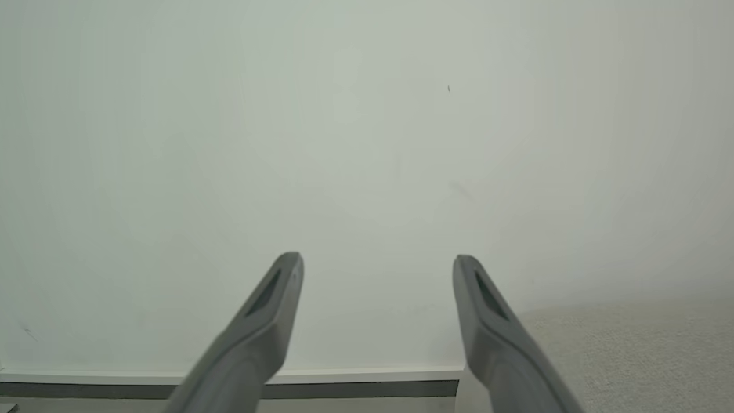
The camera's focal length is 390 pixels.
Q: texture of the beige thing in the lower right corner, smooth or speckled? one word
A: speckled
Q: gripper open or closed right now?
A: open
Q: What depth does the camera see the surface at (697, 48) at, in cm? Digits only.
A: 54.4
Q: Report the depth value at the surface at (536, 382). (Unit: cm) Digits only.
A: 6.6
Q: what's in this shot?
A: A pale, mostly bare wall with a baseboard at the bottom, a light textured surface at lower right, and two grey gripper fingers in front.
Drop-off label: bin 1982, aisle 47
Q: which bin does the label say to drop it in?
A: The label says bin 1982.
